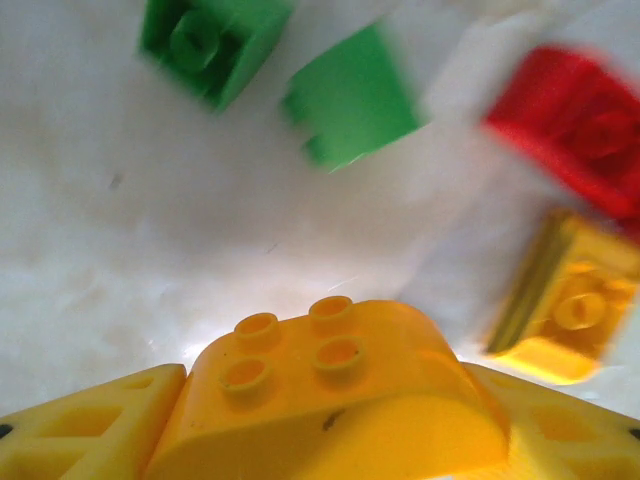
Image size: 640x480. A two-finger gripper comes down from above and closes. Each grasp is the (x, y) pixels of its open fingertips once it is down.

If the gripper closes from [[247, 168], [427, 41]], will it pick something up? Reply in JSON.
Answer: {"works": true}

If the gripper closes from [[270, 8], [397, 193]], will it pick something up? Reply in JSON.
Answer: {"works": false, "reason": "blocked"}

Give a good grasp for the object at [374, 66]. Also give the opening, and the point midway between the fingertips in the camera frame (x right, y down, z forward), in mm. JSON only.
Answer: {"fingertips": [[270, 150], [413, 73]], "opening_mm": 55, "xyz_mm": [10, -44, 132]}

